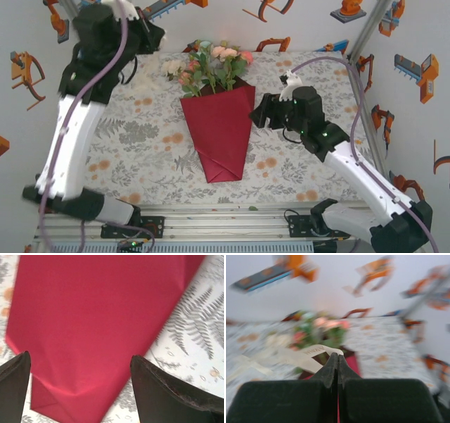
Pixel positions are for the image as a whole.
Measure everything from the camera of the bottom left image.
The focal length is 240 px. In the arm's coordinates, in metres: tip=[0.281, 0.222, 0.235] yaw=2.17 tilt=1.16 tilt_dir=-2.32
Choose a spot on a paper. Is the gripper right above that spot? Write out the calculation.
Paper: at (105, 300)
Going straight down, the gripper lands at: (150, 374)
Gap right in the image ≈ -0.048 m
Gap up in the image ≈ 0.105 m
Image right, in the arm's axes = (cos(yaw), sin(yaw)) = (cos(2.17), sin(2.17)) = (-0.564, 0.826)
Image up, in the arm's axes = (-sin(yaw), cos(yaw)) = (-0.826, -0.564)
Move = gap right × image right + gap up × image up = -0.048 × (-0.564, 0.826) + 0.105 × (-0.826, -0.564) = (-0.060, -0.099) m
New position = tip + move = (0.281, 0.222) + (-0.060, -0.099) = (0.221, 0.123) m
Distance to move = √((-0.060)² + (-0.099)²) = 0.116 m
Lined up (within 0.02 m)? 0.116 ≥ 0.02, so no
